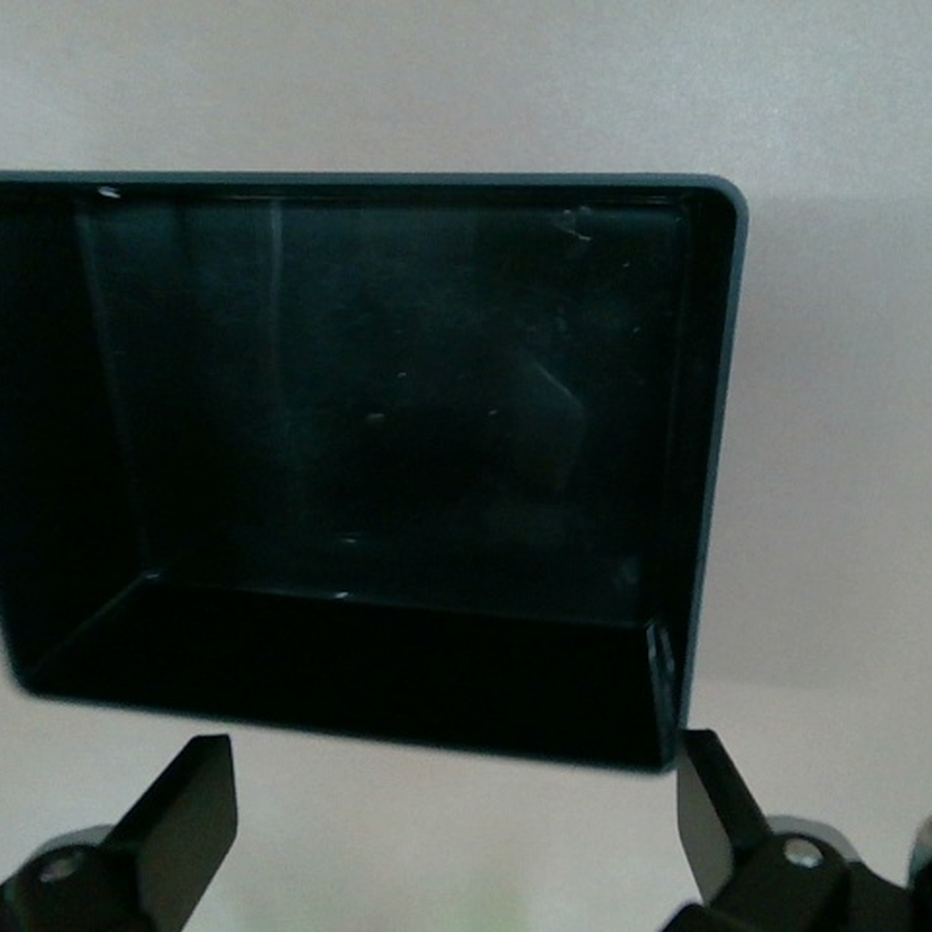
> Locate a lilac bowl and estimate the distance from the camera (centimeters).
I don't see a lilac bowl.
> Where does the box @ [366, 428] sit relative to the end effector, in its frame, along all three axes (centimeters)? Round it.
6 cm left, 5 cm up, 25 cm forward
